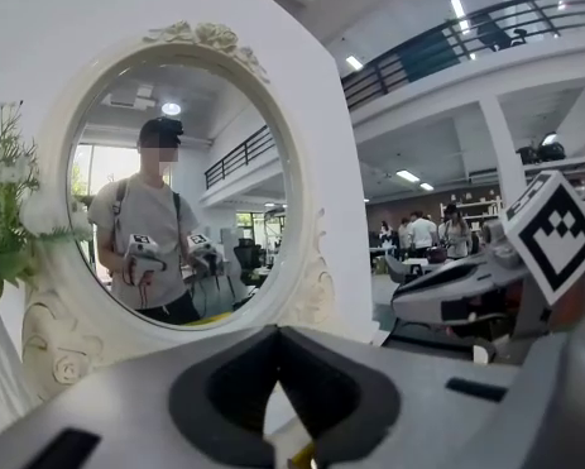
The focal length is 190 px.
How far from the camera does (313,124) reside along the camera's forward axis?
543mm

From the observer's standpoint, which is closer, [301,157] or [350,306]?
[301,157]

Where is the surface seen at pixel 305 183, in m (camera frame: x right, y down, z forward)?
(0.032, -0.125, 0.464)

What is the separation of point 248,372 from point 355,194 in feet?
2.460

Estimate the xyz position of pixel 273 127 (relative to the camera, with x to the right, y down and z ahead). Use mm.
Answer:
(-47, -280, 454)

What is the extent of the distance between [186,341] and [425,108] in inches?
120.87

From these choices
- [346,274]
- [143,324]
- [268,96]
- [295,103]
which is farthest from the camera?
[346,274]

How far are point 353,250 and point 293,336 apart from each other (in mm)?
605

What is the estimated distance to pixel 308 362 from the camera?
0.079 metres

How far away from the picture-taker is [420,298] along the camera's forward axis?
0.157 meters

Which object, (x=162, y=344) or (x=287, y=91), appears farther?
(x=287, y=91)

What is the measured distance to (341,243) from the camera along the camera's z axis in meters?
0.598

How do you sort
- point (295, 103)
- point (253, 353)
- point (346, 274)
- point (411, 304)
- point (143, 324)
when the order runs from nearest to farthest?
point (253, 353) → point (411, 304) → point (143, 324) → point (295, 103) → point (346, 274)

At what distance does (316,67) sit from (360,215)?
2.110 ft

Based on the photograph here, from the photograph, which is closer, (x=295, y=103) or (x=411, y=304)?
(x=411, y=304)

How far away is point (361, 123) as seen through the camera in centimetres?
263.6

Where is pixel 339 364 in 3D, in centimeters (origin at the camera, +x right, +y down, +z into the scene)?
(1.9, 5.0, 6.5)

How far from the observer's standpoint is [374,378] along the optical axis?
0.055m

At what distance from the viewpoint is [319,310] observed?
0.474 meters

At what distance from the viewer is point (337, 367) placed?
0.210 feet

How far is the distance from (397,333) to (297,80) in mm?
784

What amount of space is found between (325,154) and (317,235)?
0.271 m

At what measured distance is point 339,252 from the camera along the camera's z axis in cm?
58.1
